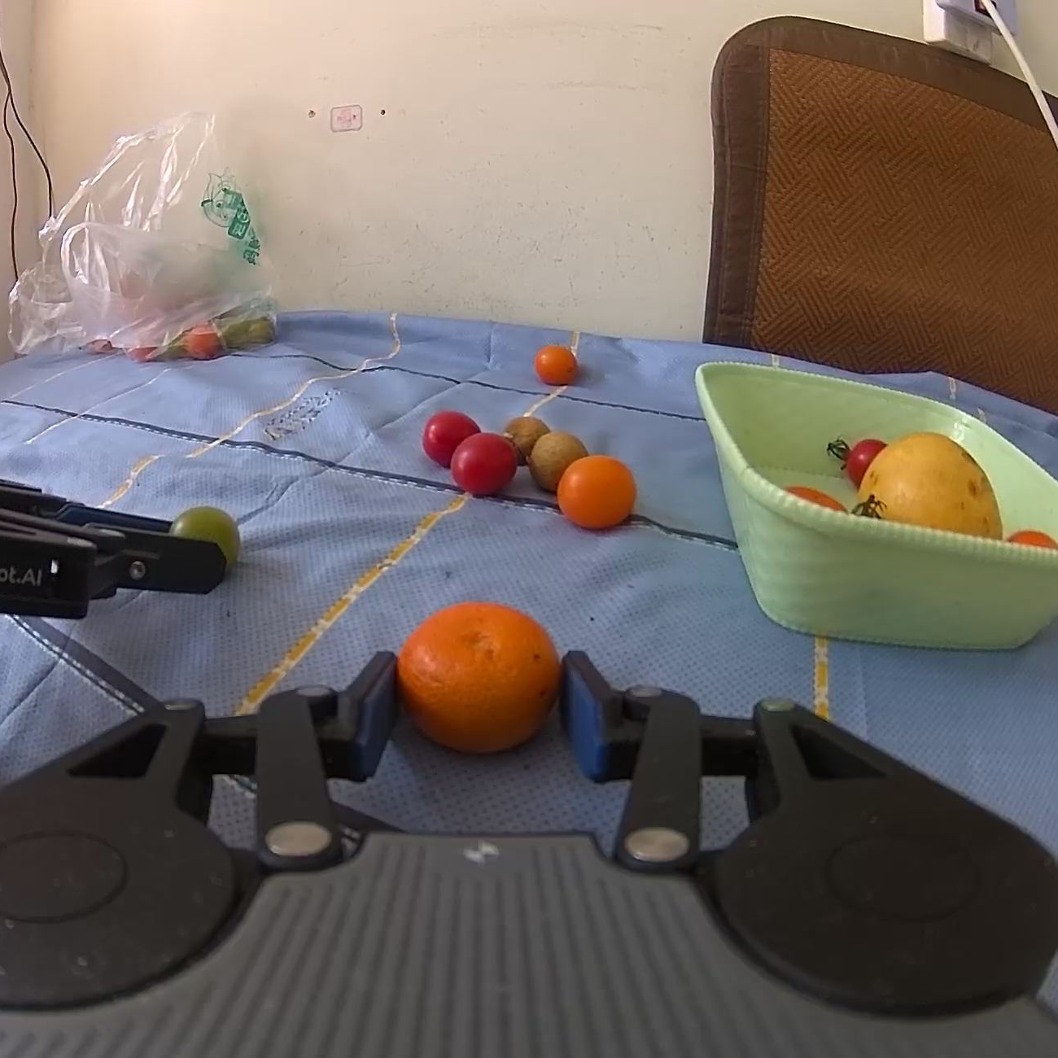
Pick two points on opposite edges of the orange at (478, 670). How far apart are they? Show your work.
True size: about 3.4 cm
Opposite edges: (478, 602), (478, 754)
Size in pixels = 754 - 602 = 152 px
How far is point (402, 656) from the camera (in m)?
0.133
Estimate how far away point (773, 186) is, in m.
0.344
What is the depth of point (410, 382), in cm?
42.1
